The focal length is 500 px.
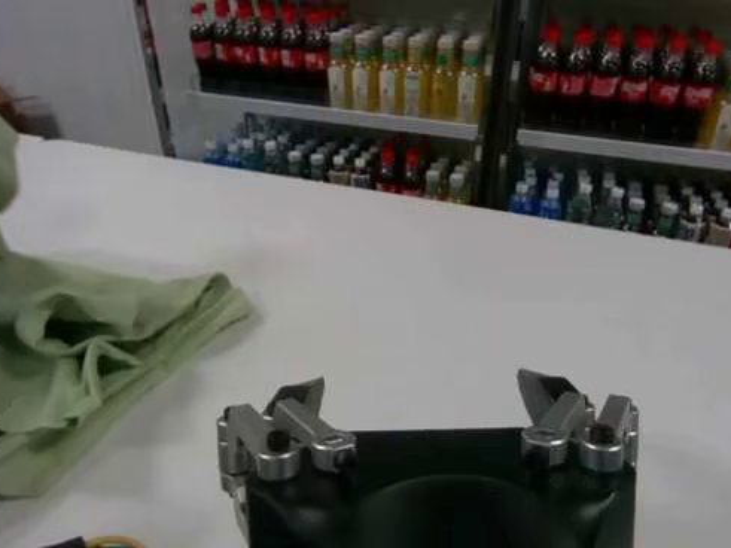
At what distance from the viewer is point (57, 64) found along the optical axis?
2431mm

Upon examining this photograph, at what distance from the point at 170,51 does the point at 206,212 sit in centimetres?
190.5

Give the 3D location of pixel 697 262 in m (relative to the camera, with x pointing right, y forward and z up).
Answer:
(0.375, 0.522, 0.013)

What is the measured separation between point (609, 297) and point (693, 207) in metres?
0.932

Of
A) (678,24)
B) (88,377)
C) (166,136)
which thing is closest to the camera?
(88,377)

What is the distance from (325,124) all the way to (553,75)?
2.596 feet

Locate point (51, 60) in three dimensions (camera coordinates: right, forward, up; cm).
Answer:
(-144.7, 243.3, 99.0)

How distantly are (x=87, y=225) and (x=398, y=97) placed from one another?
931 mm

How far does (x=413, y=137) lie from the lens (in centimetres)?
148.8

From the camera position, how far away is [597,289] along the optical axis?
0.480m

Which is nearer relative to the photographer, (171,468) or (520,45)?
(171,468)

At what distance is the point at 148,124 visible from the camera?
2430 millimetres

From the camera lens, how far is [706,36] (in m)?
1.124

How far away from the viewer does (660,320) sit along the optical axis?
43.6cm

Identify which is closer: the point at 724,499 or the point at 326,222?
the point at 724,499

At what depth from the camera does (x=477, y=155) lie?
3.985 feet

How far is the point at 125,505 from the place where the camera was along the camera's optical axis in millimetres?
300

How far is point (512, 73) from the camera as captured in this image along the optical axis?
1.103 meters

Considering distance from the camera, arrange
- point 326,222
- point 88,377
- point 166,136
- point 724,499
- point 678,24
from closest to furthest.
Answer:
point 724,499, point 88,377, point 326,222, point 678,24, point 166,136

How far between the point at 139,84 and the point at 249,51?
1180 mm

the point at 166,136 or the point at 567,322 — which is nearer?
the point at 567,322

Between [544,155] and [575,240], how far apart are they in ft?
3.198

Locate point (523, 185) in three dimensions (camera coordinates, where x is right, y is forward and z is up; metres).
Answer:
(0.431, 1.312, 0.241)
